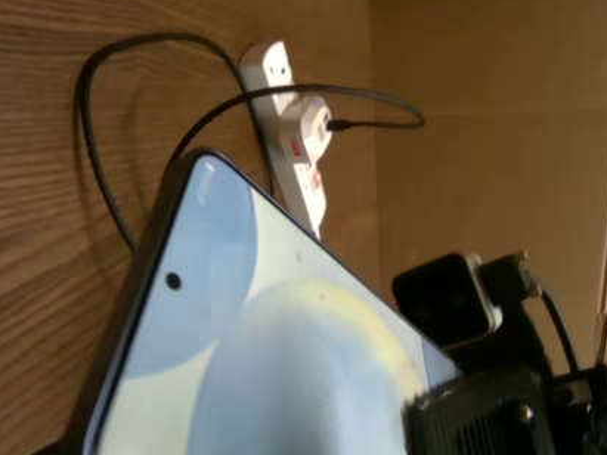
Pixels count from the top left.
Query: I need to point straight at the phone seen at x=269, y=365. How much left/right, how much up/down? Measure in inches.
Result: left 0.7 inches, then up 0.3 inches
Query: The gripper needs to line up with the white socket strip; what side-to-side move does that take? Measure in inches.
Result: left 2.2 inches
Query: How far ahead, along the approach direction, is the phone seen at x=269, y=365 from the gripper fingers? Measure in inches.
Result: about 0.4 inches
